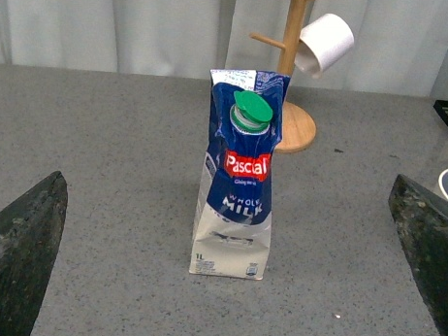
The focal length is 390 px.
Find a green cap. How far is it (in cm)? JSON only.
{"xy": [251, 114], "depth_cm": 28.4}
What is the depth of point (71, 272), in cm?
38.0
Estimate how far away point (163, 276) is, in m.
0.383
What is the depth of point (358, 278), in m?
0.396
